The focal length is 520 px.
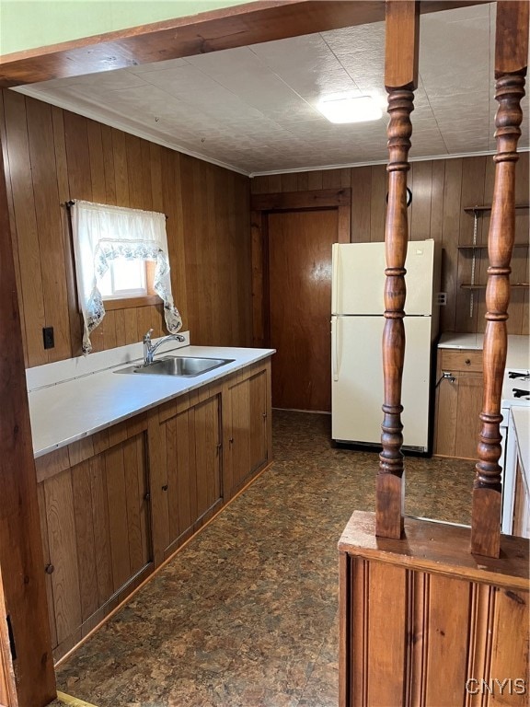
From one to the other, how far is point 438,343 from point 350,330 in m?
0.67

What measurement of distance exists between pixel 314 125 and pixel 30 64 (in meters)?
2.30

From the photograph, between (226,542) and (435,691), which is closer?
(435,691)

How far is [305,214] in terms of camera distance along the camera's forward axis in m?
4.91

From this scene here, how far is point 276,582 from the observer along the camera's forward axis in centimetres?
245

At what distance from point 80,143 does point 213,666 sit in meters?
2.60

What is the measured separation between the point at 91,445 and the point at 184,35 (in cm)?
147

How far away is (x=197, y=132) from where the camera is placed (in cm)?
337

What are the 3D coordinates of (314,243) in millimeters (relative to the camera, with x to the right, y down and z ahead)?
(464, -1037, 4941)

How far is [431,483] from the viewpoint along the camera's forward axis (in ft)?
11.5

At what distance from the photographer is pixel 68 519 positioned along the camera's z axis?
6.49ft

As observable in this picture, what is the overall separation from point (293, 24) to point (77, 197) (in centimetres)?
203

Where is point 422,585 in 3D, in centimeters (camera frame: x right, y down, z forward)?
(34, 50, 112)

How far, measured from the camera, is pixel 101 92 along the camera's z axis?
261 centimetres

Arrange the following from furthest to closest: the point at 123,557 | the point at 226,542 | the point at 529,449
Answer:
the point at 226,542
the point at 123,557
the point at 529,449

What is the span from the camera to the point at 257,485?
3.53 meters

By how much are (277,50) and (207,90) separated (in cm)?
57

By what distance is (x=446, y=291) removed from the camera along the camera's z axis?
4410 mm

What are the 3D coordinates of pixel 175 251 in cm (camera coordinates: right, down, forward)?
(-64, -73, 376)

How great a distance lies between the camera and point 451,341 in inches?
156

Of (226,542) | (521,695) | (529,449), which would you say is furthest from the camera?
(226,542)

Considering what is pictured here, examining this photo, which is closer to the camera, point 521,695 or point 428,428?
point 521,695
